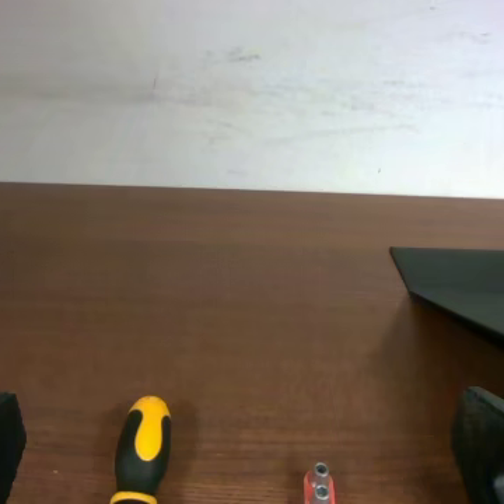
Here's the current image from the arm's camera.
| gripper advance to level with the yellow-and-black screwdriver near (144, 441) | 0.11 meters |
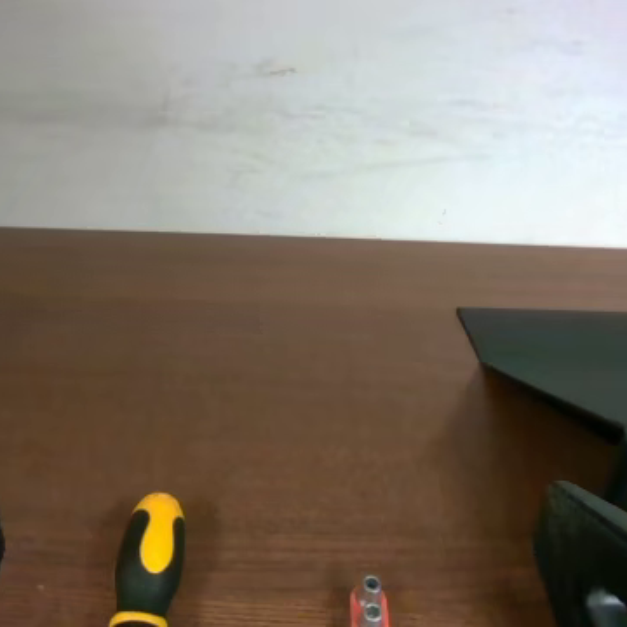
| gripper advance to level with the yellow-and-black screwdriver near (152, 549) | 0.11 meters |
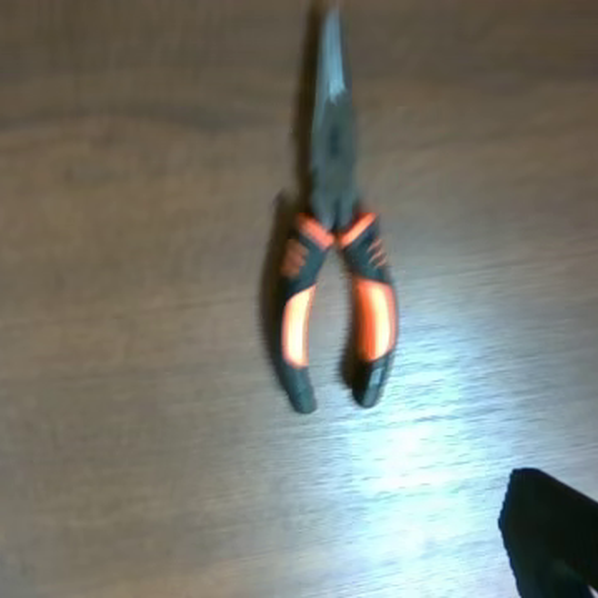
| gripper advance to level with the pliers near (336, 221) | 0.14 meters |
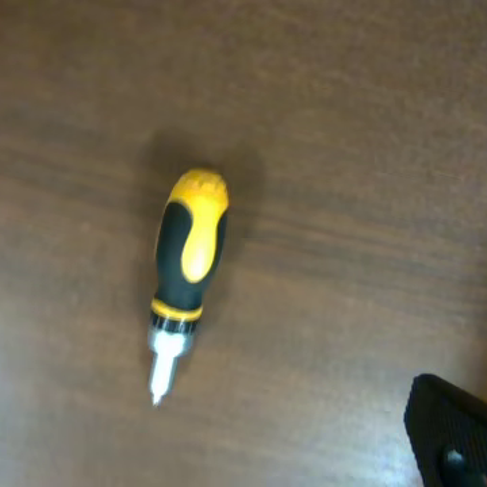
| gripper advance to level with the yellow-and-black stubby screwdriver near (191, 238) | 0.10 meters |
